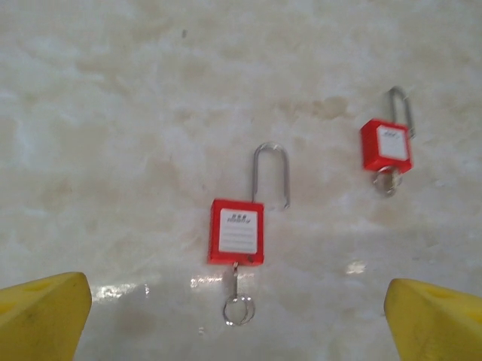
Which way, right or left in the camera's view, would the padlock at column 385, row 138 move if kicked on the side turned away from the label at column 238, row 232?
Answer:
left
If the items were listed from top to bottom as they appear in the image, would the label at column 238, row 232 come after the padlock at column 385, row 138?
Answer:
yes
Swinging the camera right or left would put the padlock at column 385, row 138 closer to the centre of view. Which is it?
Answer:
right
